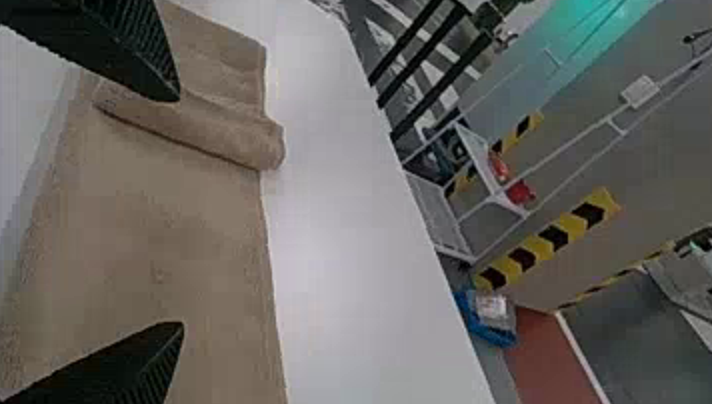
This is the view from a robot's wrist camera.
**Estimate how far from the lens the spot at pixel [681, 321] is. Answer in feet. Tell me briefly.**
About 16.5ft.

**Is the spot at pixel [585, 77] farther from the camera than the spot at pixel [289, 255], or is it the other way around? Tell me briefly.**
It would be the spot at pixel [585, 77].

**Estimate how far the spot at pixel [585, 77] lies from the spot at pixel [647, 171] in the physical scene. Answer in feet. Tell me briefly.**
Roughly 2.1ft in a straight line.

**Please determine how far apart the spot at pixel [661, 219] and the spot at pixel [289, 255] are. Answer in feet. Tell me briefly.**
Straight line: 7.6ft.

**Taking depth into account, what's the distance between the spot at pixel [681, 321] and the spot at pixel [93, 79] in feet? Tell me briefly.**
~20.9ft

